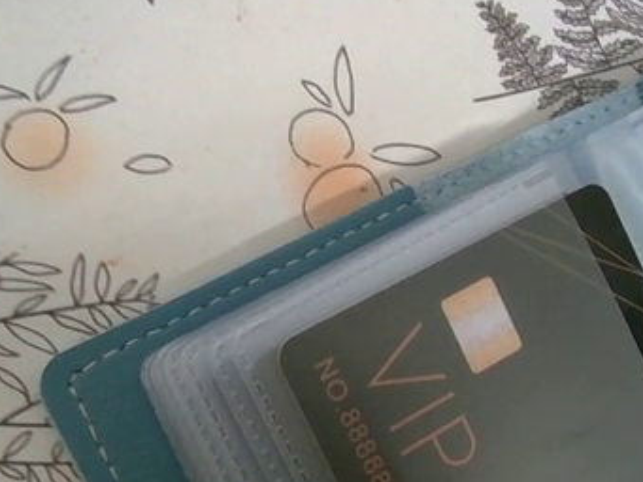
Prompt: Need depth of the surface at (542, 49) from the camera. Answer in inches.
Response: Estimated at 4.9 inches.

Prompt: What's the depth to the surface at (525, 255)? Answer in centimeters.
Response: The surface at (525, 255) sits about 10.2 centimeters away.

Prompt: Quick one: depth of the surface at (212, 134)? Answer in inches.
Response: Approximately 4.1 inches.

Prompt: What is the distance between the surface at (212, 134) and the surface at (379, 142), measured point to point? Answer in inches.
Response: Roughly 1.0 inches in a straight line.

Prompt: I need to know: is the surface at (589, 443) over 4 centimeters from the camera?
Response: Yes

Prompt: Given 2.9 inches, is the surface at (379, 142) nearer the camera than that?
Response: No

